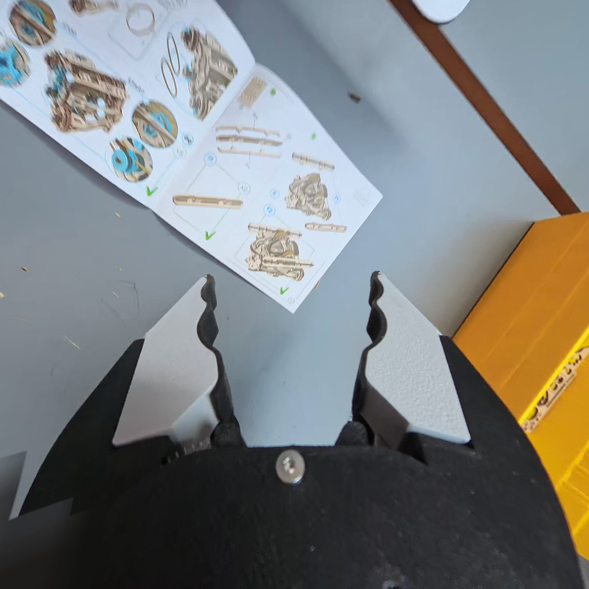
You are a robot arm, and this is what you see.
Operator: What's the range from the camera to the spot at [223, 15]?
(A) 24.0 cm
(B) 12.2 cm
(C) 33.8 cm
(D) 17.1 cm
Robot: (D) 17.1 cm
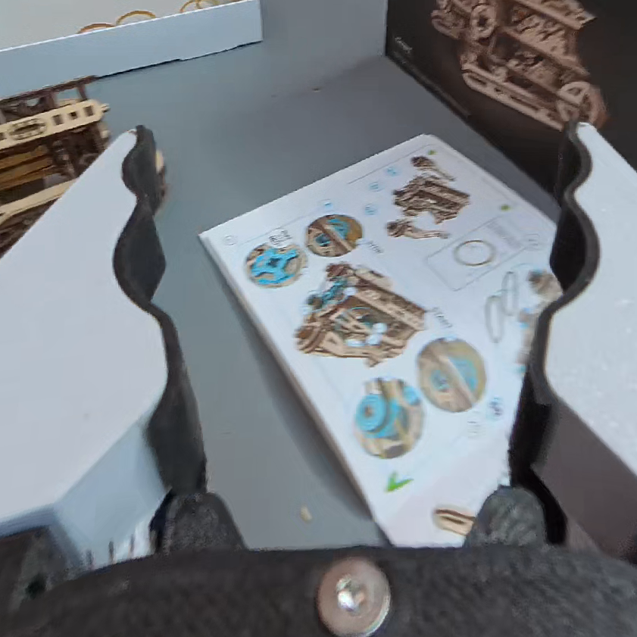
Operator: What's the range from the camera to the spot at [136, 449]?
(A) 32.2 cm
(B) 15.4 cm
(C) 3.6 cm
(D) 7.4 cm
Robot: (D) 7.4 cm
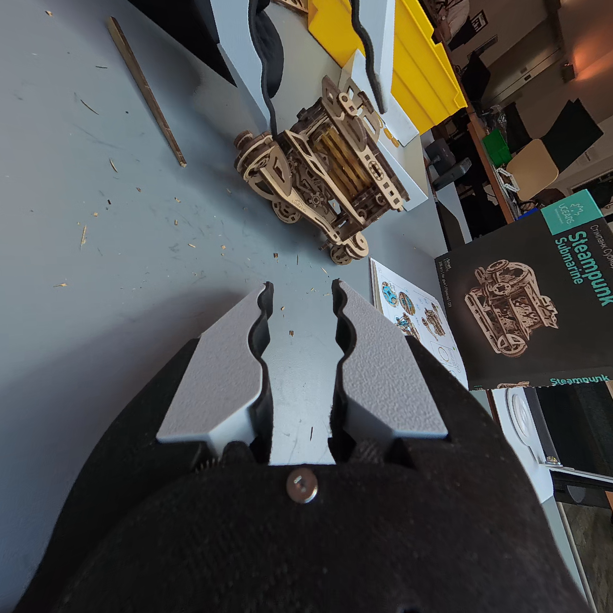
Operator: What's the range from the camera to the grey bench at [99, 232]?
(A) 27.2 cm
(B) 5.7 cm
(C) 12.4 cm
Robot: (C) 12.4 cm
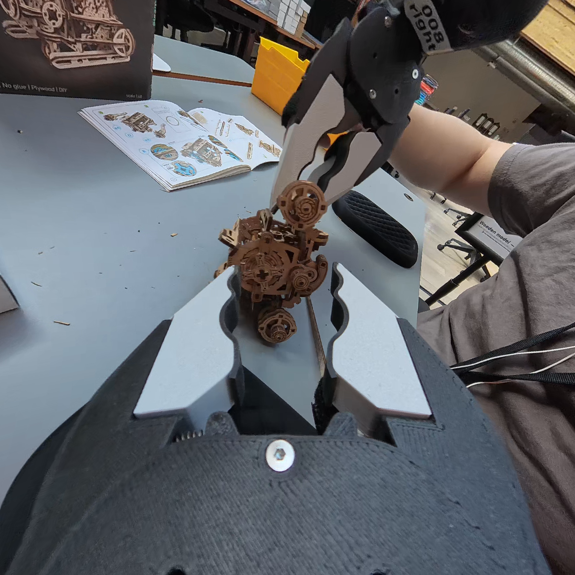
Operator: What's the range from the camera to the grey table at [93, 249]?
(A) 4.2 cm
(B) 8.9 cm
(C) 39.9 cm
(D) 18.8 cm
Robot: (D) 18.8 cm
